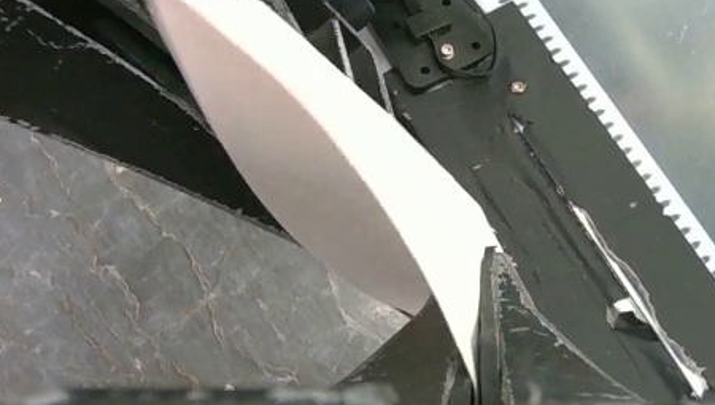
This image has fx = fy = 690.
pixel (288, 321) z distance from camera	424 millimeters
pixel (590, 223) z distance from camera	420 millimeters
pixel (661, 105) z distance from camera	443 millimeters
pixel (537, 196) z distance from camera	431 millimeters
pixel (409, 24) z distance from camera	462 millimeters
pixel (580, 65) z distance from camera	458 millimeters
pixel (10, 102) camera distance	119 millimeters
